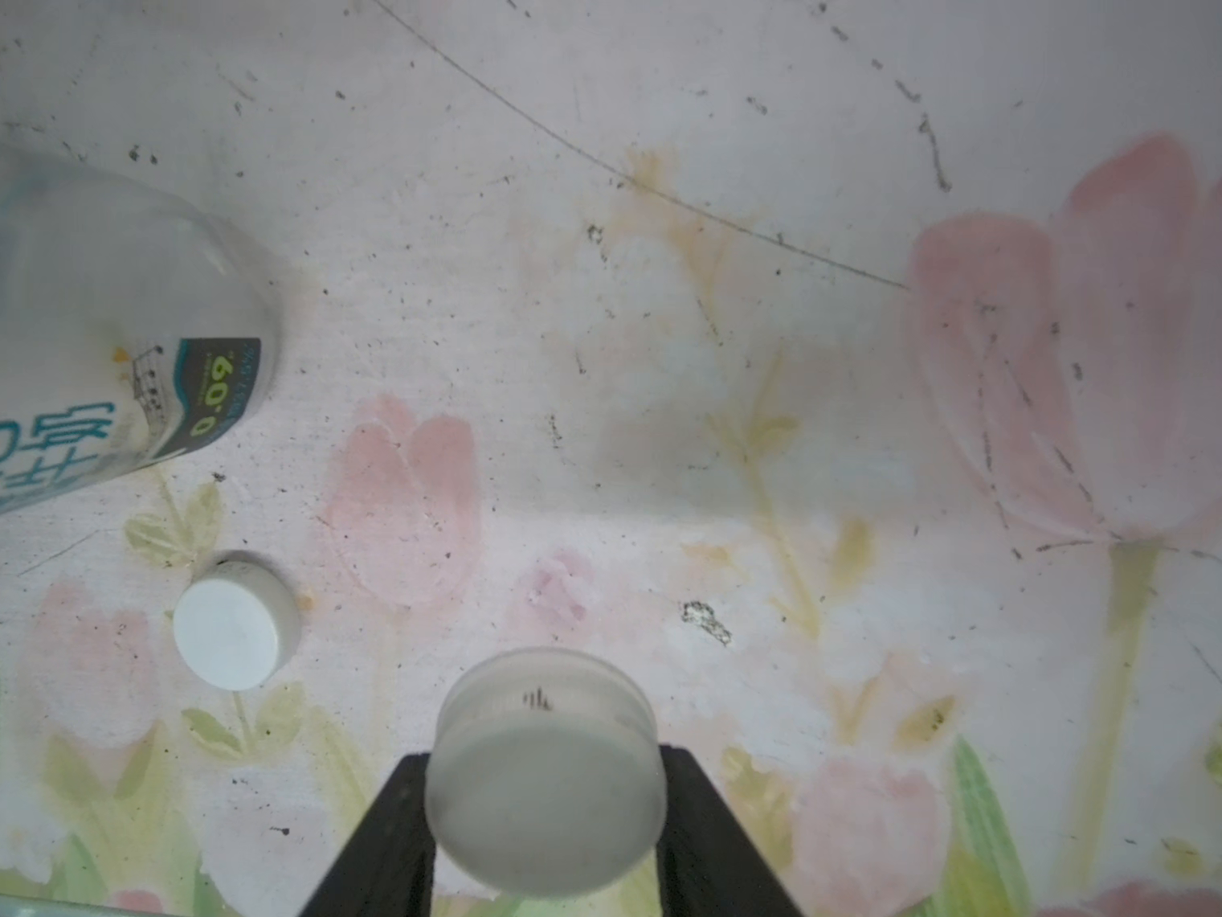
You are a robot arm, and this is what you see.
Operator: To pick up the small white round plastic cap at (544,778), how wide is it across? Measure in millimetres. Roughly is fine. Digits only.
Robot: 36
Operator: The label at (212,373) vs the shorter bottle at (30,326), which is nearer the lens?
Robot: shorter bottle
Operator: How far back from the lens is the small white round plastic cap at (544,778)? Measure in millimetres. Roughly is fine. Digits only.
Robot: 82
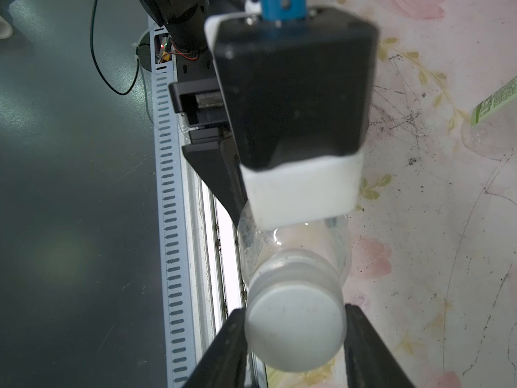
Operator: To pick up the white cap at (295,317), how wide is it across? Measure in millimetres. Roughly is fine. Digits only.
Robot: 35
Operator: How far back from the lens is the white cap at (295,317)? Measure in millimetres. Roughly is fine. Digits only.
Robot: 85
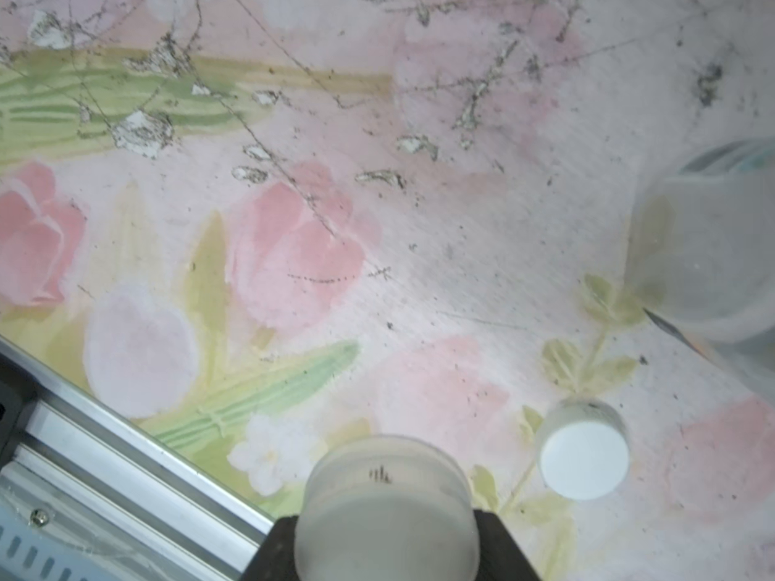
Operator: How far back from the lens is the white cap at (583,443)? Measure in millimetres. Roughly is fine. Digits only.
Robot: 186
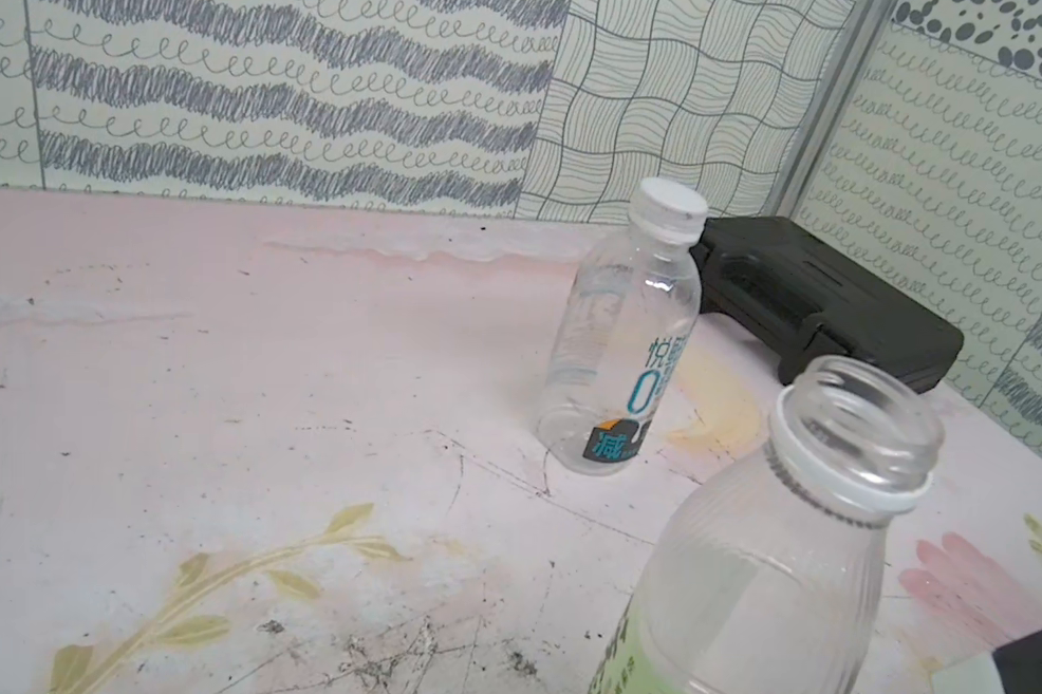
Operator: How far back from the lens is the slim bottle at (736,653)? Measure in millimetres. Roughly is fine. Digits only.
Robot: 187
